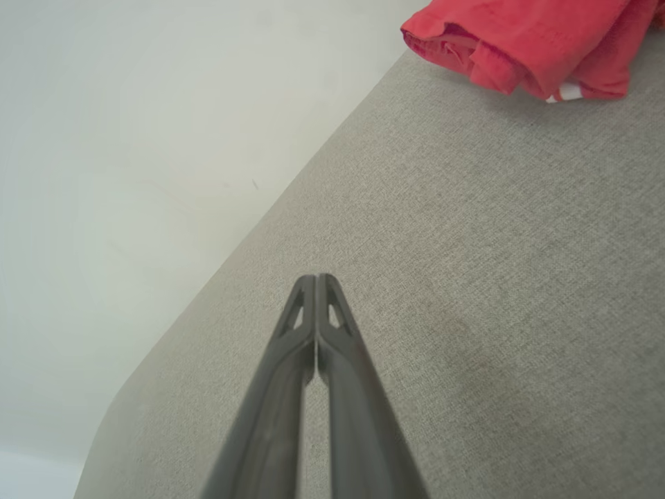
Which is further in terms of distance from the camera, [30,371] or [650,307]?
[30,371]

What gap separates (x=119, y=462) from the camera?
38.0 centimetres

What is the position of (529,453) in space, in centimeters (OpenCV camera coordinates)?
(7.2, 7.5, 11.8)

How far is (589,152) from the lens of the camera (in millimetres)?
160

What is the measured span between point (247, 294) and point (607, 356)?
302mm

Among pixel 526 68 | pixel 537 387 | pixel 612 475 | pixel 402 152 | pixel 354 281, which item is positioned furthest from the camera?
pixel 402 152

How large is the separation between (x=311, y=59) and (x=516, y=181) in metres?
0.454

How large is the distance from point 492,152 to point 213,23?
18.44 inches

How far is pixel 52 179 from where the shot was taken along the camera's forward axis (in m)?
0.558

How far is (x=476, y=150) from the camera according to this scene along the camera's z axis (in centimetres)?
21.3

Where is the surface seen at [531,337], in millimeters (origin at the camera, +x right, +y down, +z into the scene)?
(81, 36, 137)

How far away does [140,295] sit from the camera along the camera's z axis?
0.689m

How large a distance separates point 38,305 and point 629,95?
0.911m

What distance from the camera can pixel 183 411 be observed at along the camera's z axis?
12.55 inches

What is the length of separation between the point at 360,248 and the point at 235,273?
9.37 inches

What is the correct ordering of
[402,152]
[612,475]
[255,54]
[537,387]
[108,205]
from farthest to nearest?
[108,205]
[255,54]
[402,152]
[537,387]
[612,475]

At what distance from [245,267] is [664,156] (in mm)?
370

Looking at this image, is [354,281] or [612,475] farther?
[354,281]

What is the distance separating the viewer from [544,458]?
115mm

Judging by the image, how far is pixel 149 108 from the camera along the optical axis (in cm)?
53.1

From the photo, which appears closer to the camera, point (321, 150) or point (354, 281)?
point (354, 281)

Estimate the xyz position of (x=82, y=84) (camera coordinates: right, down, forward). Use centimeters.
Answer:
(-36.8, -24.3, 50.1)

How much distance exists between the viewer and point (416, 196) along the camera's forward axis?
230 mm
